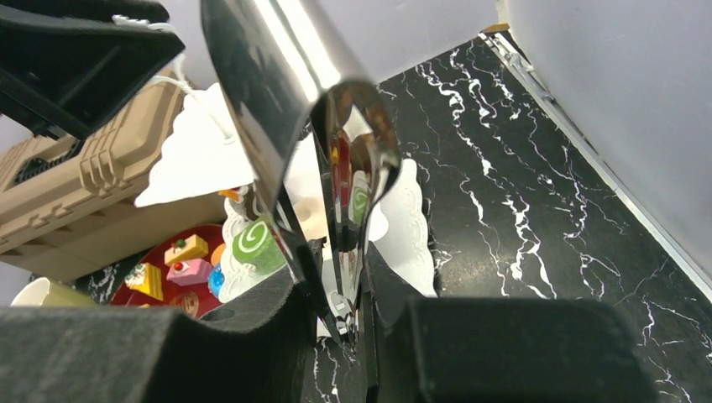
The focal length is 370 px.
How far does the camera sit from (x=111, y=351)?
31 mm

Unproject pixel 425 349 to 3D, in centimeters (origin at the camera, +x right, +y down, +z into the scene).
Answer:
(0.7, 1.4, 3.5)

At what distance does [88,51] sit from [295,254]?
20.3 cm

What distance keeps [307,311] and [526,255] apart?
1.227 feet

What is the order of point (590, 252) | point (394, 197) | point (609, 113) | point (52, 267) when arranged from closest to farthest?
point (590, 252) < point (609, 113) < point (394, 197) < point (52, 267)

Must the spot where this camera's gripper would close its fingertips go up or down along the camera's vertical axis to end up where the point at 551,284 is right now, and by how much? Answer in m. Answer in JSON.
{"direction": "down", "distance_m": 0.068}

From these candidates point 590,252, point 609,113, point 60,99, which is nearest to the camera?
point 60,99

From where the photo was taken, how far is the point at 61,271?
70.6 centimetres

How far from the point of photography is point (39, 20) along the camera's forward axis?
0.603ft

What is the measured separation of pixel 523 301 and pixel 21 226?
2.471 feet

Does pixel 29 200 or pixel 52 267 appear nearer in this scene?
pixel 29 200

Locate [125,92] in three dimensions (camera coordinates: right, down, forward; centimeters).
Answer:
(-14.5, -7.1, 22.6)

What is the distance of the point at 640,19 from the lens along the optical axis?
0.31m

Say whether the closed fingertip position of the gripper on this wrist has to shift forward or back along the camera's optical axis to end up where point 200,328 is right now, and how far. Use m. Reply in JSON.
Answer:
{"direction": "back", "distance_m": 0.109}

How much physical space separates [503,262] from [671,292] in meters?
0.15

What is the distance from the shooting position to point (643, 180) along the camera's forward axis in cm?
40.7

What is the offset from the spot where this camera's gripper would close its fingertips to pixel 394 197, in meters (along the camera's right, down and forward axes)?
(0.062, -0.029, 0.384)

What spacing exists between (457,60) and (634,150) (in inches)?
14.05

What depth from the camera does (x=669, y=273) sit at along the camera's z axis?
35.7 cm

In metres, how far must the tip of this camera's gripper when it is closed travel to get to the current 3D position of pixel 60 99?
0.19

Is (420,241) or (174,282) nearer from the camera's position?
(420,241)

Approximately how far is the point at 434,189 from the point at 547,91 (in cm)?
23.7

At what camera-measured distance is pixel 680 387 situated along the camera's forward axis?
30.8cm

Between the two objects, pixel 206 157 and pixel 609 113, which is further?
pixel 609 113

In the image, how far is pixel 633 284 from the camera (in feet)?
1.19

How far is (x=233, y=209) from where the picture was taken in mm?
441

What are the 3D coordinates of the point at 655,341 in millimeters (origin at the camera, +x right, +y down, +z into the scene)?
(276, 126, 333)
